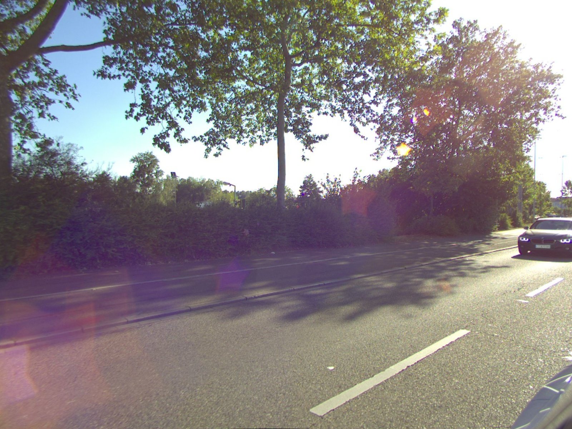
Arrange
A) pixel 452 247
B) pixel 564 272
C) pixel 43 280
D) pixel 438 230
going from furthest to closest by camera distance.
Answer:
pixel 438 230
pixel 452 247
pixel 564 272
pixel 43 280

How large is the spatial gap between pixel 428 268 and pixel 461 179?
14.1 metres

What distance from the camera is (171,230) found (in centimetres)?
981

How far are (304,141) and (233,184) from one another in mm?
6967

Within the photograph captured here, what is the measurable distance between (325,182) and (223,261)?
8.85 m

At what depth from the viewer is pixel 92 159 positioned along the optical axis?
927 cm

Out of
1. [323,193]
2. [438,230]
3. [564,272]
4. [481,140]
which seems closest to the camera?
[564,272]

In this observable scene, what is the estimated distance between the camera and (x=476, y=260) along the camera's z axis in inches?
477

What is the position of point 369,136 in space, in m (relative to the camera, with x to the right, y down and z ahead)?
(3.92, -3.54, 16.86)

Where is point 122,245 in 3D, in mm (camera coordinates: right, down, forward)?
(-4107, 742, 8731)

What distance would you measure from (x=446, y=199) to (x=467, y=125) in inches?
221

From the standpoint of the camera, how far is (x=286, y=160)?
46.7ft

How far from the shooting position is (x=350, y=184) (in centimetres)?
1763

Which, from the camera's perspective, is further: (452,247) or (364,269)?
(452,247)

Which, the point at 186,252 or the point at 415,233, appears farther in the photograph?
the point at 415,233

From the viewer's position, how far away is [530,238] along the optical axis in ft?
46.5

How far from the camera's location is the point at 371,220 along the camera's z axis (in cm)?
1670

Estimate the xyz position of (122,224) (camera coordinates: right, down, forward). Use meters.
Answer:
(-4.09, 0.25, 8.70)

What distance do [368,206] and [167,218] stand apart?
10184mm

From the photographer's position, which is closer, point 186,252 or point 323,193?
point 186,252

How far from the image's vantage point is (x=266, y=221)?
478 inches

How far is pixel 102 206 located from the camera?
30.5 ft

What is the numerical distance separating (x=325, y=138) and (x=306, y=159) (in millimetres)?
1400
